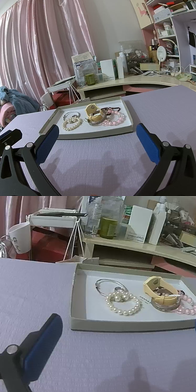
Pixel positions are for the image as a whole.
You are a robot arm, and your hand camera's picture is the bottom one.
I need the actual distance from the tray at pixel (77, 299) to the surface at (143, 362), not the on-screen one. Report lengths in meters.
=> 0.164
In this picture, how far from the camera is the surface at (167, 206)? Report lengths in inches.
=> 34.0
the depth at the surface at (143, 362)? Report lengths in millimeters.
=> 206
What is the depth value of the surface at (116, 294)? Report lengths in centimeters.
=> 32.5
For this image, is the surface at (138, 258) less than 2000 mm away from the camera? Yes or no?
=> Yes.
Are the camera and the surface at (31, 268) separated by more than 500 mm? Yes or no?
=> No.
